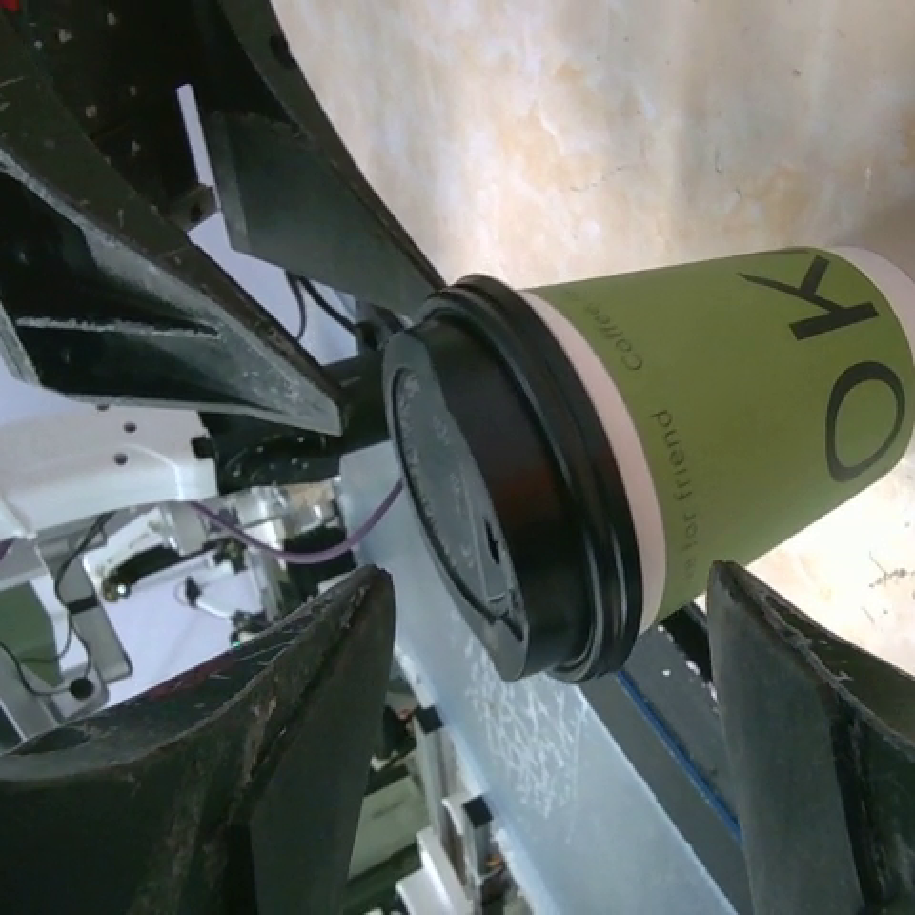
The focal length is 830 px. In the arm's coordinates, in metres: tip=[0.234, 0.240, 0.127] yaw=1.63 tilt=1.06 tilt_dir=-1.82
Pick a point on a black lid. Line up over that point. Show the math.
Black lid: at (508, 462)
Spot straight below the gripper: (760, 494)
Gap right in the image ≈ -0.009 m
Gap up in the image ≈ 0.021 m
Image right, in the arm's axes = (cos(yaw), sin(yaw)) = (cos(1.63), sin(1.63)) = (-0.059, 0.998)
Image up, in the arm's axes = (-sin(yaw), cos(yaw)) = (-0.998, -0.059)
Move = gap right × image right + gap up × image up = -0.009 × (-0.059, 0.998) + 0.021 × (-0.998, -0.059) = (-0.020, -0.010) m
New position = tip + move = (0.234, 0.240) + (-0.020, -0.010) = (0.214, 0.230) m
Length of the move = √((-0.020)² + (-0.010)²) = 0.022 m
Lined up before moving (within 0.02 m)? 0.022 ≥ 0.02, so no
